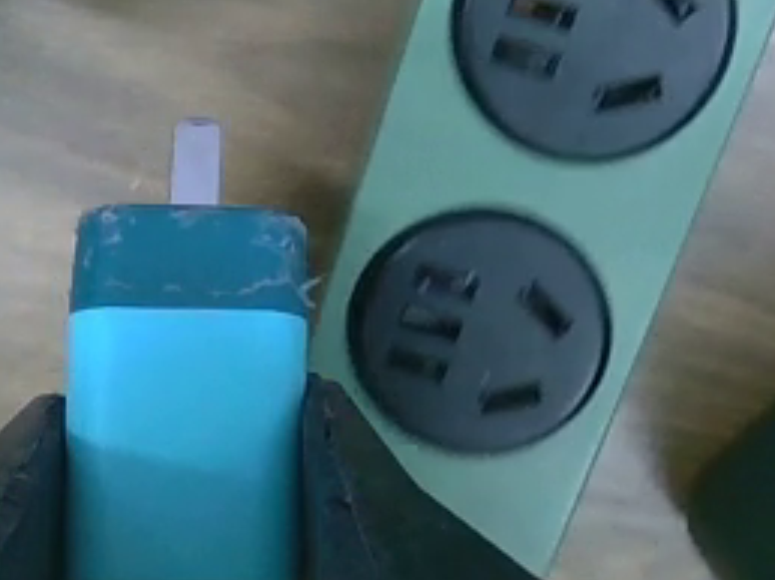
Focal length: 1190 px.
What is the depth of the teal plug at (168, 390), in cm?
13.2
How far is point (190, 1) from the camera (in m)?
0.187
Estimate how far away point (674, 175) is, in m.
0.159
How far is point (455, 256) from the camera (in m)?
0.162
